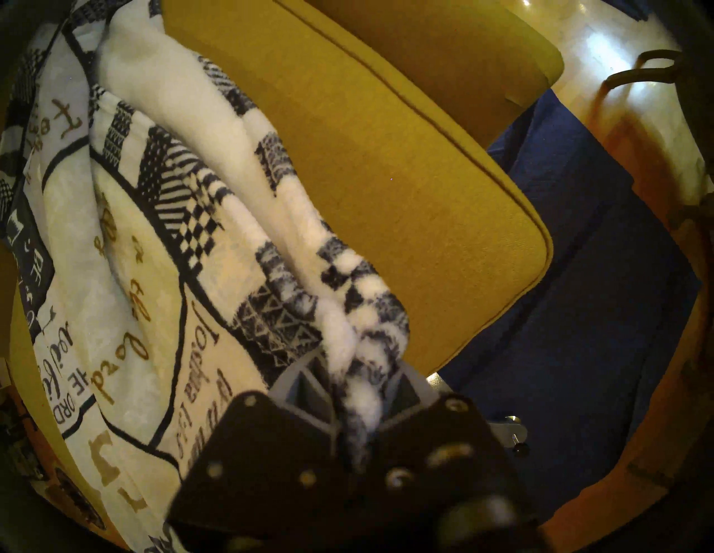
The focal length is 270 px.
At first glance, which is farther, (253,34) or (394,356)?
(253,34)

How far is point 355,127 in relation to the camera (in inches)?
10.26

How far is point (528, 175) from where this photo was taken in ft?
2.65

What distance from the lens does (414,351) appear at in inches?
11.61

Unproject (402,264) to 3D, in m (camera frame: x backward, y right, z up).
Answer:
(-0.269, 0.050, 0.010)

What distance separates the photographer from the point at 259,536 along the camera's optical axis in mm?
40

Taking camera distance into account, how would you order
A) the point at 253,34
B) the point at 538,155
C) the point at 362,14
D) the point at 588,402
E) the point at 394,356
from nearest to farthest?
the point at 394,356
the point at 253,34
the point at 362,14
the point at 538,155
the point at 588,402

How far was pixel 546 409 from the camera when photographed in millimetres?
895

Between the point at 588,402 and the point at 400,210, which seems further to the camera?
the point at 588,402

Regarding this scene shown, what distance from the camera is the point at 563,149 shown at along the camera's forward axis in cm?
77.5

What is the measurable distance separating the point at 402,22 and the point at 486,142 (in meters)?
0.19

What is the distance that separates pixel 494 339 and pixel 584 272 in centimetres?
38.2

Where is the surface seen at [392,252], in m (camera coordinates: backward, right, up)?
(-0.268, 0.040, 0.021)

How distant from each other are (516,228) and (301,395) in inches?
10.89

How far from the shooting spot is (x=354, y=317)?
106 millimetres

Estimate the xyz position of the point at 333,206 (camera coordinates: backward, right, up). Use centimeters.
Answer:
(-26.7, -1.9, 6.7)

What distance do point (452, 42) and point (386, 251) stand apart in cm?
26.1

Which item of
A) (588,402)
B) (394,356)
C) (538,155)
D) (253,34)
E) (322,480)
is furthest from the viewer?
(588,402)

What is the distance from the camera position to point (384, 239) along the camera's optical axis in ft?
0.88

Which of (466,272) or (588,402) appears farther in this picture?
(588,402)

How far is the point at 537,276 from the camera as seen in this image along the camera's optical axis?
29.4 cm

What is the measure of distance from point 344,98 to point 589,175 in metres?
0.96

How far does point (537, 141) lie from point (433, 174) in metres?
0.81
